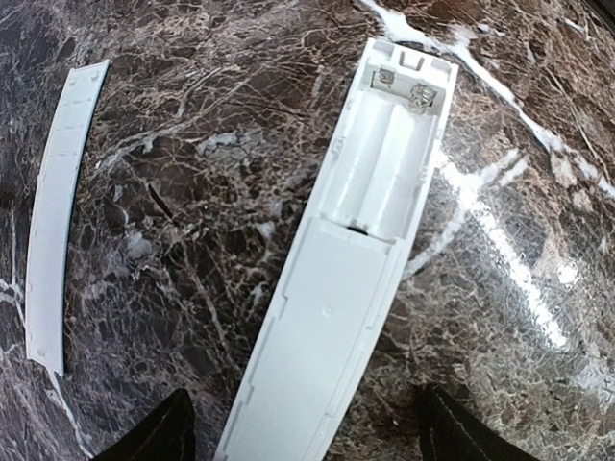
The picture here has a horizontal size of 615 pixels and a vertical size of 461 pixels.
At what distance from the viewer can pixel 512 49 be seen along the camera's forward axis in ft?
0.331

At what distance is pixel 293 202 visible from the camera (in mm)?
108

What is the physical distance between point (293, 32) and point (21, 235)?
0.535 ft

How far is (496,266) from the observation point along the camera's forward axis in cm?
9.6

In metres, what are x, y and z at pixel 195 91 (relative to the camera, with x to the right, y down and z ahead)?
(-0.041, -0.055, 0.118)

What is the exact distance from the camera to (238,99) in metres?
0.115

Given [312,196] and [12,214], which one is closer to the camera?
[312,196]

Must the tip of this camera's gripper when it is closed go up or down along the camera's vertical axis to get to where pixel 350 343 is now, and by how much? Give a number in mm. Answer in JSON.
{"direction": "up", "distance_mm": 26}

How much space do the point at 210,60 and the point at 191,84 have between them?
13mm

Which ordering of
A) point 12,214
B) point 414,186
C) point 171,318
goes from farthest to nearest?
point 12,214
point 171,318
point 414,186

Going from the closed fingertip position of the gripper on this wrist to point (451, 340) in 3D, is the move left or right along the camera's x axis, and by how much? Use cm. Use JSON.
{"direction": "right", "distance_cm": 4.7}

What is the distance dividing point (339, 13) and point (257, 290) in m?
0.112

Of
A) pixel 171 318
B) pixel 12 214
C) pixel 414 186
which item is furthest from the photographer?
pixel 12 214

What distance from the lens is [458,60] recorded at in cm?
10.4

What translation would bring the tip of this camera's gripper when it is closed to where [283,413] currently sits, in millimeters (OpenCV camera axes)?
(-7, -6, -14)

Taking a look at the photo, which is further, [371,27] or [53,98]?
[53,98]

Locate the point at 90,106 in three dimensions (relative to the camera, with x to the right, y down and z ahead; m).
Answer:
(-0.097, -0.058, 0.124)

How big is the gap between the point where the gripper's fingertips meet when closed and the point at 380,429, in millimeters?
28

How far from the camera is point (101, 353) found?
0.114m

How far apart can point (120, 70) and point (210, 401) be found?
5.85 inches

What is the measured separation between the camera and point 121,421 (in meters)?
0.109

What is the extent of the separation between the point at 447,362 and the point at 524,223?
54mm

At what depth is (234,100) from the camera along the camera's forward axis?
0.115 meters

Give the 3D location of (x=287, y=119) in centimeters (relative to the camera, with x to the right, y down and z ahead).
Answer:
(-0.4, -3.9, 11.1)

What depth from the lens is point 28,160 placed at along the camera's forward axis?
132 millimetres

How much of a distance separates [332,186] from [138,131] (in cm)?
8.7

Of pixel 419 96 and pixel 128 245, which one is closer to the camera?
pixel 419 96
